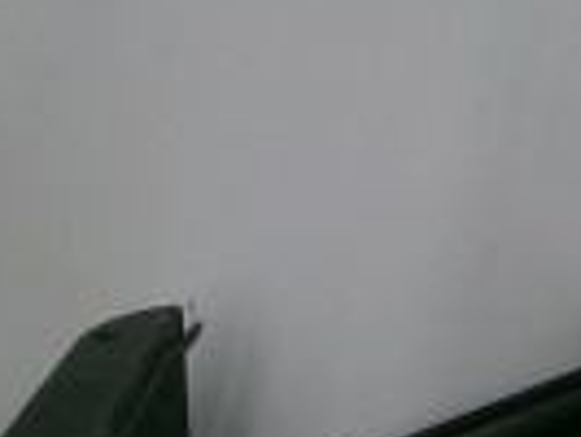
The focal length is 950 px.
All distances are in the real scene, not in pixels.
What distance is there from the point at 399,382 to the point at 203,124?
4.2 cm

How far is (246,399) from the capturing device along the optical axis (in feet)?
0.357

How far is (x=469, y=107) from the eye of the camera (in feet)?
0.402

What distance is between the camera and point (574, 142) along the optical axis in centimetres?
11.9

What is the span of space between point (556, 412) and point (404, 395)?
1.7cm

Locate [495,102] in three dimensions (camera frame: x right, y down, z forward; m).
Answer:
(0.026, -0.015, 0.122)

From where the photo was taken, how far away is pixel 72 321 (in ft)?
0.378

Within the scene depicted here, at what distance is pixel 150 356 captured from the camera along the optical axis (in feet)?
0.276

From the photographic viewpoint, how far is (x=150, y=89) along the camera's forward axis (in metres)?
0.128

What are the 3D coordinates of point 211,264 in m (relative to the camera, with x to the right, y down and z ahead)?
(-0.009, 0.006, 0.117)

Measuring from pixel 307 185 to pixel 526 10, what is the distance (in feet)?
0.125

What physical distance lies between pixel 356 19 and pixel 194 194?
33mm

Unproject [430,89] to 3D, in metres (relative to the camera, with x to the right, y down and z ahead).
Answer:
(0.018, -0.016, 0.124)

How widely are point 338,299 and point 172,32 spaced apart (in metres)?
0.045

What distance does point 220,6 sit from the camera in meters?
0.133

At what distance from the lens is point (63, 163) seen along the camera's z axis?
12.5 centimetres

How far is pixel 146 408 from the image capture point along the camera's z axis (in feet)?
0.256

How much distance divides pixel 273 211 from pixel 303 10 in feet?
0.098
